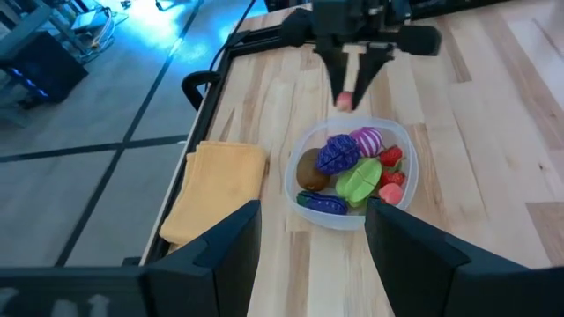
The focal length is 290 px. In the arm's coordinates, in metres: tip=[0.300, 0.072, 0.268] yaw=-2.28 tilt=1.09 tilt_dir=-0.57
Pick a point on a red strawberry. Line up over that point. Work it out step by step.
Red strawberry: pixel (392, 154)
Spot straight below the gripper: below the picture
Offset right in the picture ≈ 0.080 m
Offset up in the picture ≈ 0.209 m
Picture right, in the arm's axes = (cos(yaw), sin(yaw)) = (cos(-2.28), sin(-2.28)) = (-0.651, -0.759)
Picture up, in the arm's axes = (-sin(yaw), cos(yaw)) = (0.759, -0.651)
Move = offset right × picture right + offset up × picture up = 0.080 × (-0.651, -0.759) + 0.209 × (0.759, -0.651) = (0.107, -0.197) m
Target = tip + move = (0.300, 0.072) + (0.107, -0.197) = (0.407, -0.125) m
Distance to move = √(0.107² + (-0.197)²) = 0.224 m
Lined up to begin with (within 0.02 m)? 0.224 ≥ 0.02, so no
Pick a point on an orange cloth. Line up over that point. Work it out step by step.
Orange cloth: pixel (224, 172)
Spot straight below the gripper: below the picture
Offset right in the picture ≈ -0.180 m
Offset up in the picture ≈ 0.240 m
Picture right, in the arm's axes = (cos(yaw), sin(yaw)) = (cos(-2.28), sin(-2.28)) = (-0.651, -0.759)
Picture up, in the arm's axes = (-sin(yaw), cos(yaw)) = (0.759, -0.651)
Move = offset right × picture right + offset up × picture up = -0.180 × (-0.651, -0.759) + 0.240 × (0.759, -0.651) = (0.299, -0.020) m
Target = tip + move = (0.300, 0.072) + (0.299, -0.020) = (0.599, 0.052) m
Distance to move = √(0.299² + (-0.020)²) = 0.300 m
Lined up to begin with (within 0.02 m)? 0.300 ≥ 0.02, so no
